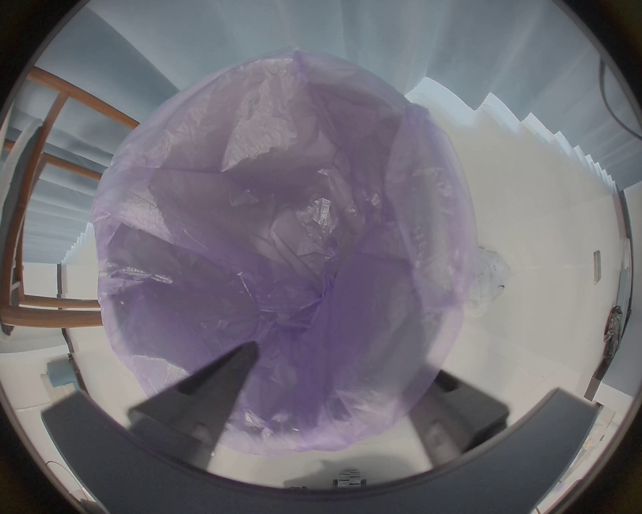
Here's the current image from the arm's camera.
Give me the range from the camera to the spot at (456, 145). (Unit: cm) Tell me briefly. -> From the lens, the spot at (456, 145) is about 26.7 cm away.
